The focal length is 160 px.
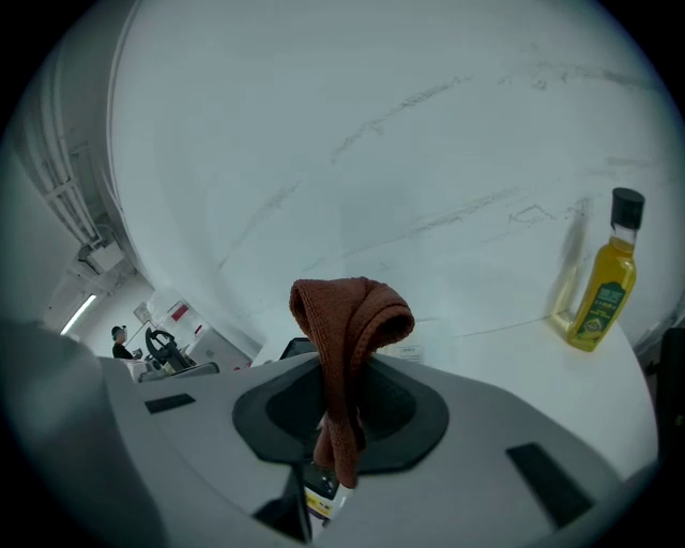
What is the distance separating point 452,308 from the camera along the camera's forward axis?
20.2cm

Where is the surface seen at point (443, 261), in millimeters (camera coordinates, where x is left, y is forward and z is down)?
(-113, 168, -13)

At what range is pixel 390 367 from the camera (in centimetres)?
7.7

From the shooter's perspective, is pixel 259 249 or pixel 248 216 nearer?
pixel 248 216

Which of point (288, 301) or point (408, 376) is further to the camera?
point (288, 301)

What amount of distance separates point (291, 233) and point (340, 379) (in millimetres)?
191

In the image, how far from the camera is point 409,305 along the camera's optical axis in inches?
8.85

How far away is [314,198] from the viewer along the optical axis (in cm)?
17.4

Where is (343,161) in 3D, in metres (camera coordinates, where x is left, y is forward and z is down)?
(0.001, 0.140, -0.110)

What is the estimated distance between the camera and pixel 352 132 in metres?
0.12

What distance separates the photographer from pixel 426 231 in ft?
0.51

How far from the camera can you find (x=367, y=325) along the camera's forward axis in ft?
0.29

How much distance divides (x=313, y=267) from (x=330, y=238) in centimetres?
6.2

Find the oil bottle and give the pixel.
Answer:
(600,283)

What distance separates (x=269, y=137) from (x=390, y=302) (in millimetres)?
210

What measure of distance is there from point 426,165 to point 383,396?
0.17m

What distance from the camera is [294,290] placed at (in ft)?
0.34

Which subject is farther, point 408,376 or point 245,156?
point 245,156
